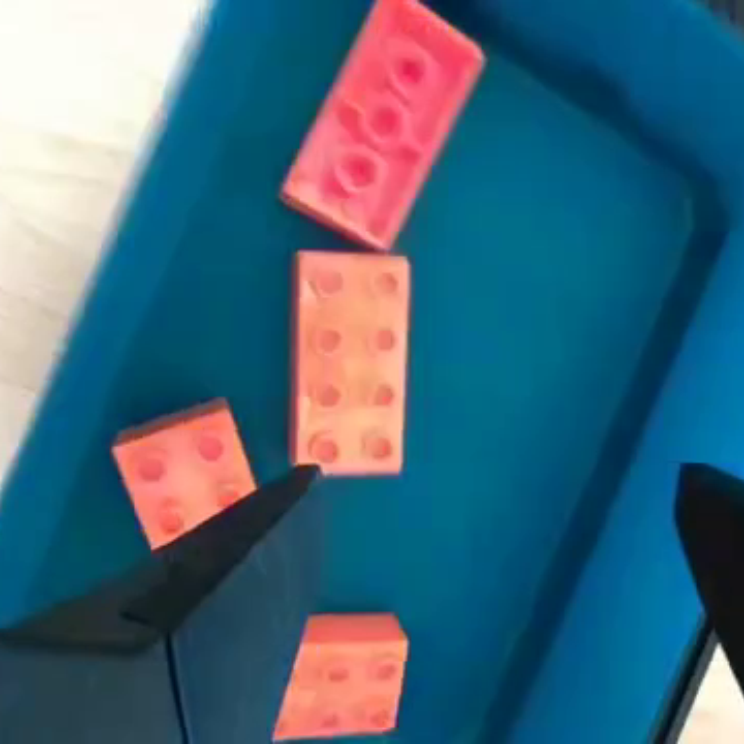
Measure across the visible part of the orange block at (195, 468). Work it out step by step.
Actual size ~ 3.0 cm
Edges: (130, 493), (242, 451)
Apparent size = sqrt((242 - 130)**2 + (493 - 451)**2) = 120 px
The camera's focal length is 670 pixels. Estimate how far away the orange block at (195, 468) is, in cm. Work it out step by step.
Depth = focal length * actual size / apparent size = 670 * 3.0 / 120 = 16.8 cm
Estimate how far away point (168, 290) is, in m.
0.189
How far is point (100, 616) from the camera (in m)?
0.059
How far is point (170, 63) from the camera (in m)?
0.181
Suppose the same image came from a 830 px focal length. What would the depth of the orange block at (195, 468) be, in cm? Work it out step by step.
Depth = focal length * actual size / apparent size = 830 * 3.0 / 120 = 20.8 cm
